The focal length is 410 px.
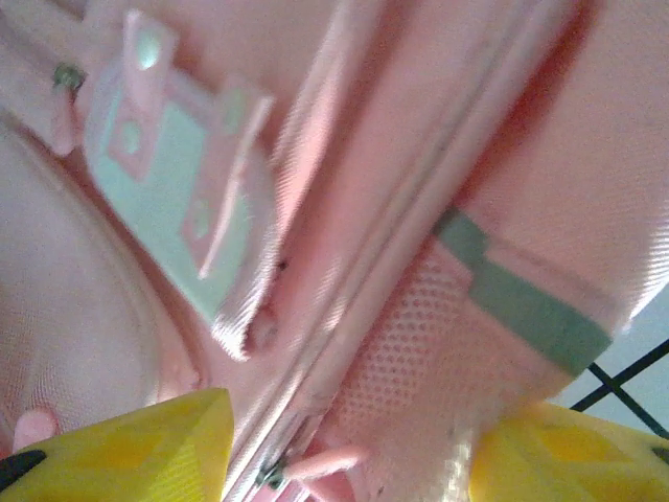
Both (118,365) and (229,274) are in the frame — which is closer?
(229,274)

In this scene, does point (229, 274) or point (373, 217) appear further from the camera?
point (229, 274)

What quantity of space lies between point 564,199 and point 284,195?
6.3cm

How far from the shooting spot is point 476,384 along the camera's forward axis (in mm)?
80

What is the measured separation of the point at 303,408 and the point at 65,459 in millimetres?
53

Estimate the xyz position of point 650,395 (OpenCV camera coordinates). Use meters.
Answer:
(0.129, 0.057, 0.166)

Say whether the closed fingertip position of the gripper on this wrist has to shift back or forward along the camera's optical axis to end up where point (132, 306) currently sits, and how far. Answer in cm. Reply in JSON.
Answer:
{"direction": "forward", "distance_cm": 5.0}

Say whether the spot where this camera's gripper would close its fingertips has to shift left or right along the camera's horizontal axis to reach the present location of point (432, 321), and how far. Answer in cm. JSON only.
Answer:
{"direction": "right", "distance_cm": 1.9}

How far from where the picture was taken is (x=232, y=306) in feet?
0.370

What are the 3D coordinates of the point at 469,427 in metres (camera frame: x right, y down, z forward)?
(0.027, 0.034, 0.080)

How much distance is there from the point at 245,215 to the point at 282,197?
0.012 metres

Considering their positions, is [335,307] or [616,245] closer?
[616,245]

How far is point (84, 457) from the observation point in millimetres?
64

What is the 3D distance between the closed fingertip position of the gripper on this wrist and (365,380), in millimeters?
8

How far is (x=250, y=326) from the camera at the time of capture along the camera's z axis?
113mm

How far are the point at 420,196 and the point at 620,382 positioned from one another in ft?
0.484

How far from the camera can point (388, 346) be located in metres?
0.093

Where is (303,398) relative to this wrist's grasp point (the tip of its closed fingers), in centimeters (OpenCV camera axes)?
(-1.0, 0.1, 0.9)

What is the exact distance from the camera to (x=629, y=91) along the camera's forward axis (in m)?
0.070

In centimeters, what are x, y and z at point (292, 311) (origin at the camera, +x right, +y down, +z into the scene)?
(-1.1, 1.4, 10.5)

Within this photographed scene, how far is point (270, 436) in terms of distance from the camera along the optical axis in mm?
111

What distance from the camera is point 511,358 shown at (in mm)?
76

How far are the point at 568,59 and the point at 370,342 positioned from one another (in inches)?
2.72

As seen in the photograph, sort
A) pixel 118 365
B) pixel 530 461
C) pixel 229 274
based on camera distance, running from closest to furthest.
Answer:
pixel 530 461 < pixel 229 274 < pixel 118 365

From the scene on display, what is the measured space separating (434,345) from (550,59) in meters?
0.060

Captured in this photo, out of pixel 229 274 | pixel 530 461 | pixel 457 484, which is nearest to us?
pixel 530 461

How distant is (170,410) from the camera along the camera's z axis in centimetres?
7.9
